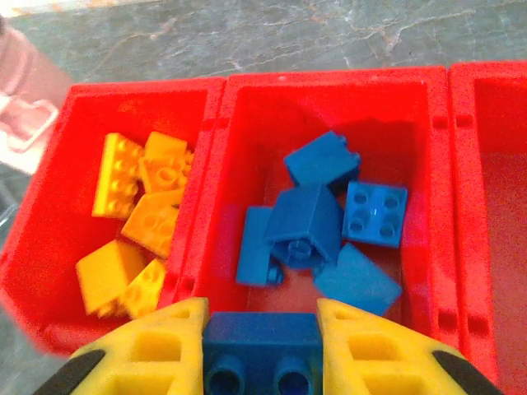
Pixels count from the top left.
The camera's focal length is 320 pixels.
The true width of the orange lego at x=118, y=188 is 0.027 meters.
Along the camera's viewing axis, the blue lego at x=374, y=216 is 0.179 meters out.
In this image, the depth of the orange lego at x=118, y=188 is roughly 0.244 meters.
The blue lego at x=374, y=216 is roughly 0.031 meters across.
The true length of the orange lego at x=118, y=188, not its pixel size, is 0.061 meters.
